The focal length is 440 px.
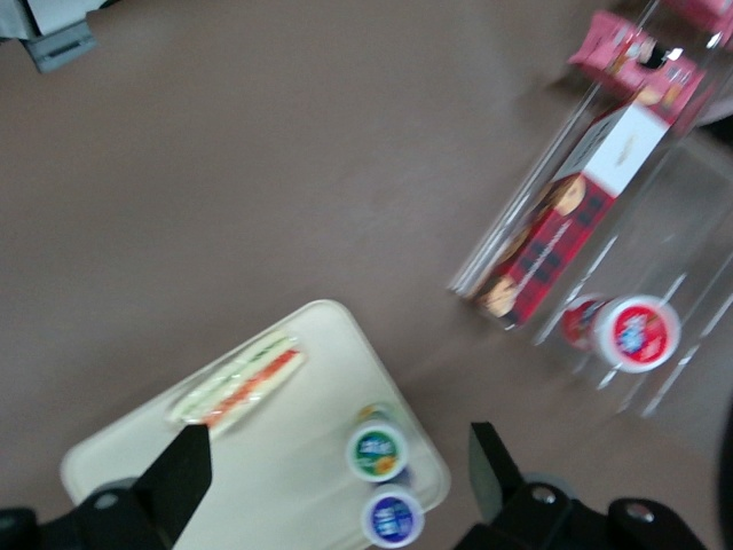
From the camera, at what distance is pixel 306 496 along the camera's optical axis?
0.498 meters

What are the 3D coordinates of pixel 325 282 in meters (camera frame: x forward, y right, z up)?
(0.502, -0.052, -0.008)

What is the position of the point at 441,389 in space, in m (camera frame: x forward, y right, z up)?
(0.497, 0.079, -0.128)

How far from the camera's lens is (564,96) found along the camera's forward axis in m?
0.493

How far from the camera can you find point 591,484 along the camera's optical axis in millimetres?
491

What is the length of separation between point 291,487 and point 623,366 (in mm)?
371

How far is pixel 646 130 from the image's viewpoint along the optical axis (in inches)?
15.00

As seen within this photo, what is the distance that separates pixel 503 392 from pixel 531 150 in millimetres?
274

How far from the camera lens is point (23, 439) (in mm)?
507

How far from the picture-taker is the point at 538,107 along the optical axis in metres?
0.495

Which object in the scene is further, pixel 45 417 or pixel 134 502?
pixel 45 417

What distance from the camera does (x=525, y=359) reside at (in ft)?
1.622

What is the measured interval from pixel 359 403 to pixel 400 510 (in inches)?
4.71

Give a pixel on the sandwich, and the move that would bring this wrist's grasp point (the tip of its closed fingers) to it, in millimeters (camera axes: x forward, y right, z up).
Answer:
(238,384), offset (335, -138, -68)

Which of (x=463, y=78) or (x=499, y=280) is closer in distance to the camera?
(x=499, y=280)

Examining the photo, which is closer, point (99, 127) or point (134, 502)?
point (134, 502)

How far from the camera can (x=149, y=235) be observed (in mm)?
508

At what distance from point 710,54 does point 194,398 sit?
2.267 feet
